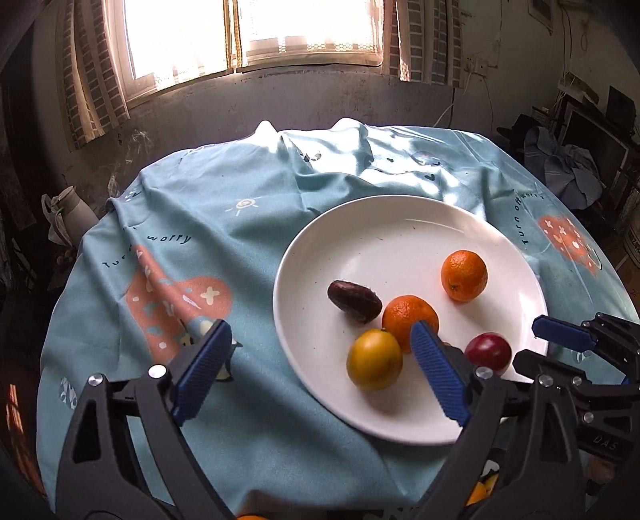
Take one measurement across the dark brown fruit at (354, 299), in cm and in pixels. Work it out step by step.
Physical size ≈ 2.4 cm
Opposite edges: (345, 312), (364, 286)
Apparent size = √((364 - 345)² + (312 - 286)²) = 32 px
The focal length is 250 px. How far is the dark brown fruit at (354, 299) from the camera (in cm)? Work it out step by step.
Depth = focal length × physical size / apparent size = 250 × 2.4 / 32 = 18.8 cm
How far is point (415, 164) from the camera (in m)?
0.381
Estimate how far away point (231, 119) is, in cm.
80.7
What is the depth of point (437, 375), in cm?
8.0
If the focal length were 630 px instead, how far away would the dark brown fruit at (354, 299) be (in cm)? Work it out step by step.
Depth = focal length × physical size / apparent size = 630 × 2.4 / 32 = 47.2 cm
